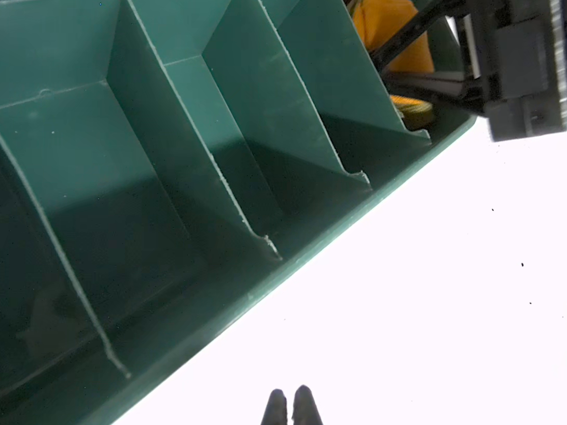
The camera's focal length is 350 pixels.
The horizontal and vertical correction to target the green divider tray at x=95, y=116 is 9.6 centimeters left and 4.5 centimeters up.
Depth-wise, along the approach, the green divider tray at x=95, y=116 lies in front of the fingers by 11.7 centimeters.
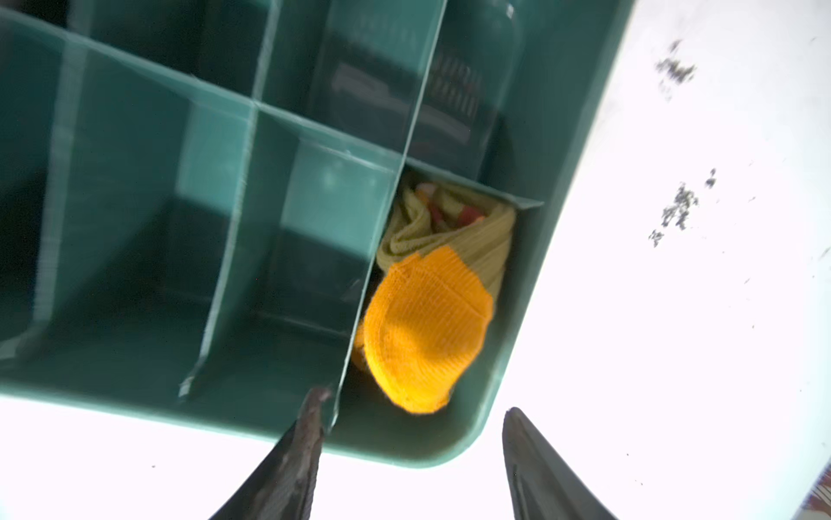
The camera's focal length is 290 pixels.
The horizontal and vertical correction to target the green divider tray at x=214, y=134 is 11.3 centimeters left and 7.0 centimeters up.
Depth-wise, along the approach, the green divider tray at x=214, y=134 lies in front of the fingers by 12.0 centimeters.
